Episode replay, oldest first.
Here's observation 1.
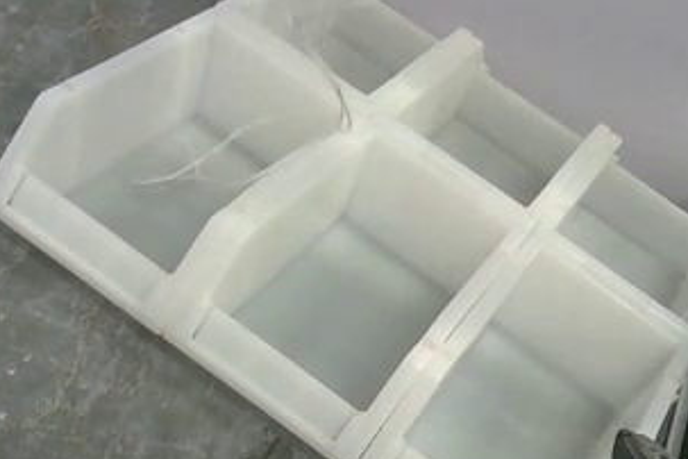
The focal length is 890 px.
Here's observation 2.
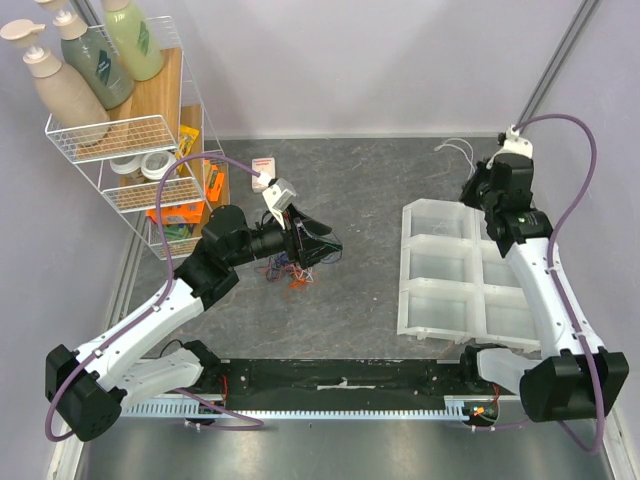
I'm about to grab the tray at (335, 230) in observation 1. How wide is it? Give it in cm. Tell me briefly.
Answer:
Best guess: 36.1 centimeters.
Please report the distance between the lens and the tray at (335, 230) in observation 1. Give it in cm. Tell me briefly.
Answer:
57.8 centimeters, roughly.
